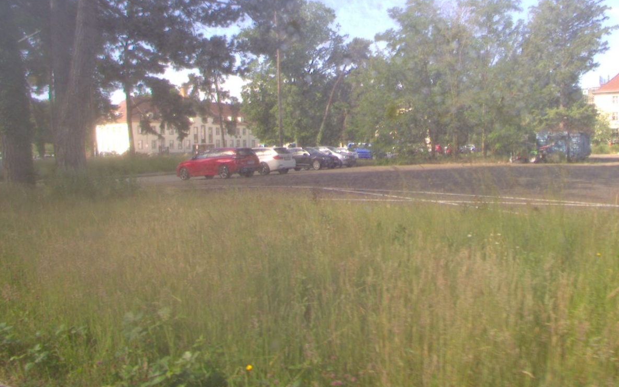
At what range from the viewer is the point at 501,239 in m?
4.74

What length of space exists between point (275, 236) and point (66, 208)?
6.41 m

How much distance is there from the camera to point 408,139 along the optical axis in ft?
94.4

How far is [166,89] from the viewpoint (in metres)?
46.5

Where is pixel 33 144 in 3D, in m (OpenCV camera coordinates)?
(-7.57, -1.33, 14.83)

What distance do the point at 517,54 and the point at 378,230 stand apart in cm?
2463

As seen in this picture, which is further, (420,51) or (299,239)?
(420,51)

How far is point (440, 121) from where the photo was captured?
98.5ft

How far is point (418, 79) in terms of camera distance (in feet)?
110

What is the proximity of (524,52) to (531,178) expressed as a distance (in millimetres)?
14927

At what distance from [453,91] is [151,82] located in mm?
24739

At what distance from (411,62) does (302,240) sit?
25.7 m

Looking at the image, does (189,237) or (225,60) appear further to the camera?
(225,60)

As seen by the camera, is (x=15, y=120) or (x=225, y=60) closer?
(x=15, y=120)

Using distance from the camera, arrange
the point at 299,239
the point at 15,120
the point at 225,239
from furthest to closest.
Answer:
the point at 15,120 > the point at 299,239 > the point at 225,239

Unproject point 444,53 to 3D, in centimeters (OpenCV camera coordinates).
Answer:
(916, -904, 3363)

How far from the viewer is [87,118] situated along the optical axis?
14804 mm

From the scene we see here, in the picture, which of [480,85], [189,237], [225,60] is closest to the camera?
[189,237]

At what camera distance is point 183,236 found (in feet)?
16.6

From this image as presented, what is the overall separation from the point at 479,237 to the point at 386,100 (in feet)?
89.1

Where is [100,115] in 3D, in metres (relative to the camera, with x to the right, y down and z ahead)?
(-31.67, -11.49, 80.93)

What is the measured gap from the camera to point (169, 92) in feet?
145

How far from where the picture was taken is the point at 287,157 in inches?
1053
